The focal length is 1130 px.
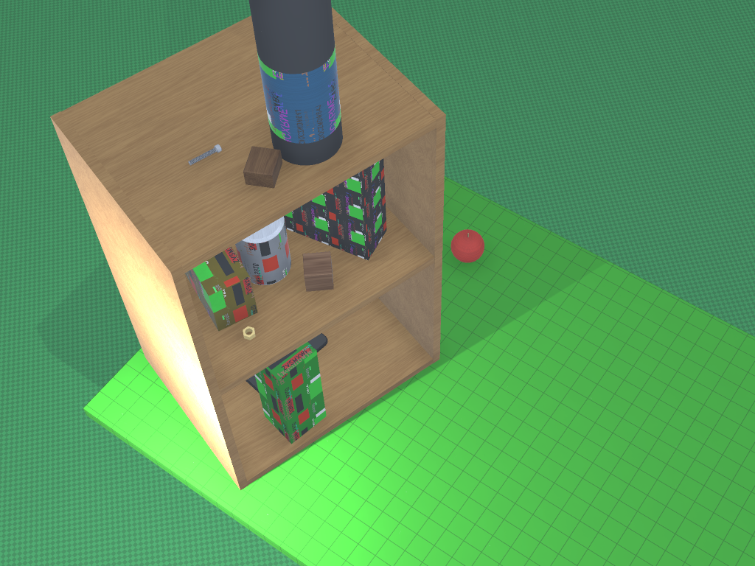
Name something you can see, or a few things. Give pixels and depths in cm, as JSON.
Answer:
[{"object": "block", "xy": [262, 166], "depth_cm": 133.9}, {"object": "bolt", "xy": [206, 154], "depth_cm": 137.9}]

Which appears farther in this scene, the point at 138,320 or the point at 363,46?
the point at 138,320

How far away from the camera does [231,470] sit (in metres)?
1.750

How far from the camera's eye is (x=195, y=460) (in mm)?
1812

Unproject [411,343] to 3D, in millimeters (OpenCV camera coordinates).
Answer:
(57, 102, 1908)

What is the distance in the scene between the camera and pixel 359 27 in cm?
340.3

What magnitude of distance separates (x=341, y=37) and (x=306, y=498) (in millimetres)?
721

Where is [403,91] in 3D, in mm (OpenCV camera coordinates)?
(33, -245, 1438)

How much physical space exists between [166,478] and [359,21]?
1559 millimetres

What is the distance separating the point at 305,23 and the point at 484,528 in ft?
2.888

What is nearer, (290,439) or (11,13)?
(290,439)

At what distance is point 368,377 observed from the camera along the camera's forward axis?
6.142 feet

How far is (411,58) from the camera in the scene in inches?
130.74

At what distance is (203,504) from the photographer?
8.329 ft

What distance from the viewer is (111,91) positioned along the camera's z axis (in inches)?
57.30

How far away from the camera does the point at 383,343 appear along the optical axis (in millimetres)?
1910

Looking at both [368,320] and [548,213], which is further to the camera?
[548,213]

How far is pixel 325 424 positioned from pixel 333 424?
0.52 inches
